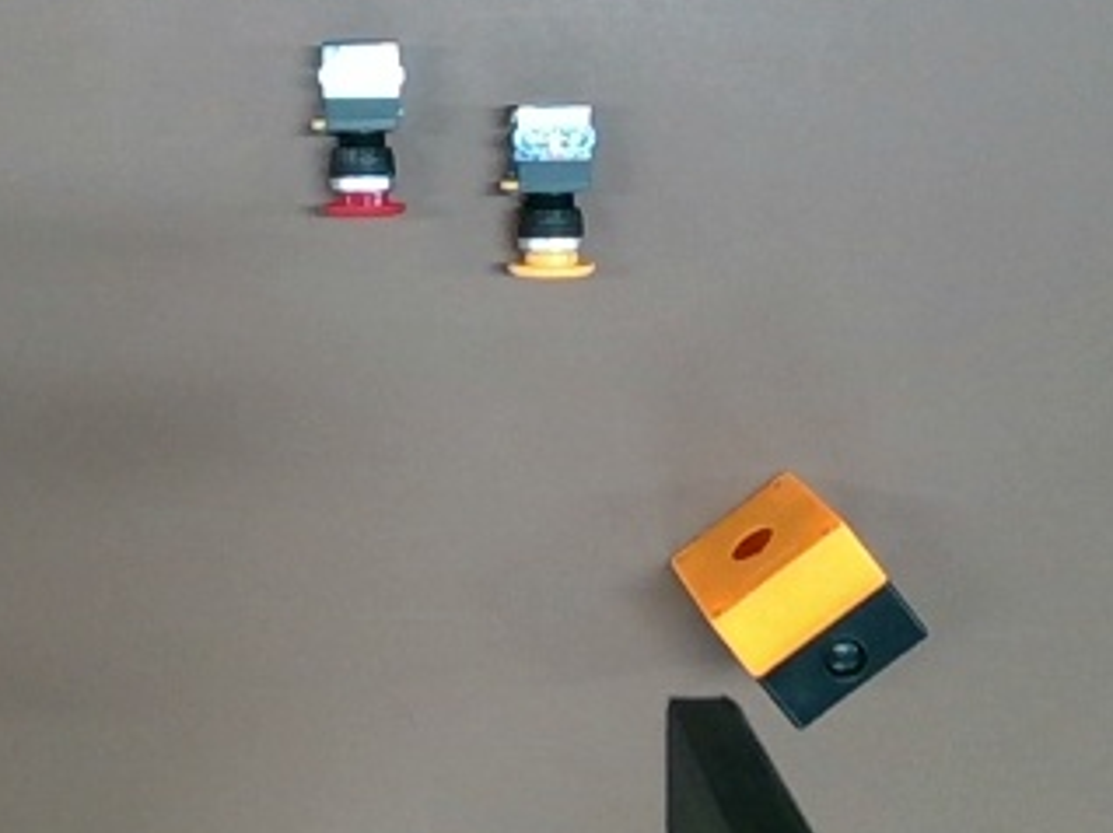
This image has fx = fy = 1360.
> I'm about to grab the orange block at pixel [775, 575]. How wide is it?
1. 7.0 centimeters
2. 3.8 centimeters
1
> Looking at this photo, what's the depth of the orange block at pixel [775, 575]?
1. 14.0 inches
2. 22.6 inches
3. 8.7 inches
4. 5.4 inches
2
